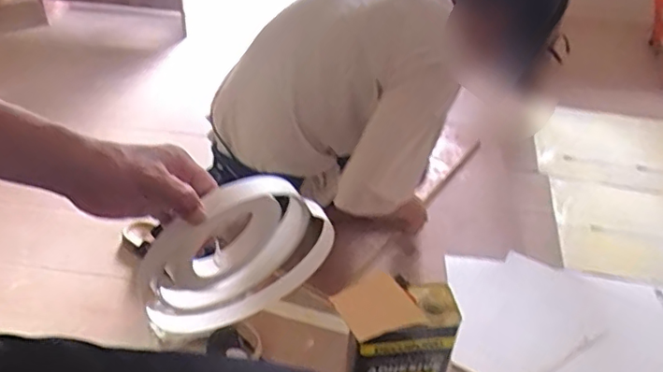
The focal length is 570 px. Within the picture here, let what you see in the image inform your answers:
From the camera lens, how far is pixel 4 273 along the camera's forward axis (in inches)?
50.36

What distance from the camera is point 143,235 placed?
1322mm

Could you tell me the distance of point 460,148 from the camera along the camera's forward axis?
1.727 m

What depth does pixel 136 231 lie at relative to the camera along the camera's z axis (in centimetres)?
134.6

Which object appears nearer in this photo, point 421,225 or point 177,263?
point 177,263

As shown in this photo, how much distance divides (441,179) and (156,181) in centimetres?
120.3

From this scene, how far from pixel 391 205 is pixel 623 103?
1.423m

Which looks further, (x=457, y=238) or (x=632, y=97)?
(x=632, y=97)

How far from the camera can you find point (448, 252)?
4.515ft

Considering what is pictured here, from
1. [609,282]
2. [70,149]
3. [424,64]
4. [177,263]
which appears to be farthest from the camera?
[609,282]

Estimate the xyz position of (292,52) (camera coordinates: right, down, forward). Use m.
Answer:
(-0.076, -0.260, 1.109)

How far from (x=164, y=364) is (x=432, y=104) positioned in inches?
28.27

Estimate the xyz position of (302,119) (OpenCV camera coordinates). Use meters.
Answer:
(-0.057, -0.132, 1.119)

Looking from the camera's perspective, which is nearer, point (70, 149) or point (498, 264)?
point (70, 149)

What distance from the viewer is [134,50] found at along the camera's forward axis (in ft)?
7.504

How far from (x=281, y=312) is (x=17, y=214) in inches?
29.09

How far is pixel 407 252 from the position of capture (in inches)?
53.50

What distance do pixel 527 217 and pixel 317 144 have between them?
0.682m

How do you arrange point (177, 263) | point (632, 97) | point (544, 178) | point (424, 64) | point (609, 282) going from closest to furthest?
point (177, 263) → point (424, 64) → point (609, 282) → point (544, 178) → point (632, 97)

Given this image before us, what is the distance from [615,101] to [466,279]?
1158 mm

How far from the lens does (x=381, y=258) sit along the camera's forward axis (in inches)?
54.17

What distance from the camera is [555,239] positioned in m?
1.455

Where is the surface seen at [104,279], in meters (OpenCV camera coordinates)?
(-0.521, 0.213, 1.301)
